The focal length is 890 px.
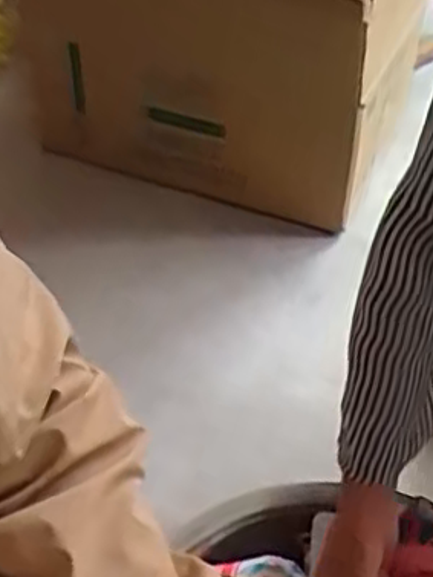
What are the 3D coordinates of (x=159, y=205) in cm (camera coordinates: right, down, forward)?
(-9.7, -14.1, 153.7)

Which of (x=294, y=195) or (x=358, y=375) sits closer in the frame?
(x=358, y=375)

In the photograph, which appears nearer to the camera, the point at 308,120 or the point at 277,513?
the point at 277,513

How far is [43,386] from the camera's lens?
1.368 ft

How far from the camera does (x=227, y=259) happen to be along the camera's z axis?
1427 mm

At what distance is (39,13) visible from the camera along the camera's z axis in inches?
55.57

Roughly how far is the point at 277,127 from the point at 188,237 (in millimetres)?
271

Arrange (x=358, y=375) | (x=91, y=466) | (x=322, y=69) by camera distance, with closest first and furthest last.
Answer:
(x=91, y=466) < (x=358, y=375) < (x=322, y=69)

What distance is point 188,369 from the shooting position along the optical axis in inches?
52.44

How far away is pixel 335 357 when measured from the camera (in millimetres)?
1211

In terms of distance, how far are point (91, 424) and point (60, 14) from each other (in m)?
1.075

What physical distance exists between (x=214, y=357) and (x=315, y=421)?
0.210m

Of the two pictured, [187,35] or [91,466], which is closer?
[91,466]

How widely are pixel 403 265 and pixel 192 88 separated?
2.379 feet

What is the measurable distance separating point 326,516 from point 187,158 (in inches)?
27.53

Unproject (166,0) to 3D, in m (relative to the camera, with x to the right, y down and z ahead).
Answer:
(-0.070, -0.405, 1.281)

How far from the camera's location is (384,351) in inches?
28.41

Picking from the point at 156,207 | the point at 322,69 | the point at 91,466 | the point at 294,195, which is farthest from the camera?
the point at 156,207

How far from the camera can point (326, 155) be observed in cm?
131.0

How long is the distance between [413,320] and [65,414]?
0.384 metres

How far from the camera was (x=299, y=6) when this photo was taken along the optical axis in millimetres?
1152

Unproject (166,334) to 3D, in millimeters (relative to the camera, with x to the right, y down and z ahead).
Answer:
(-78, 72, 1380)

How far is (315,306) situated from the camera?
1.295 metres
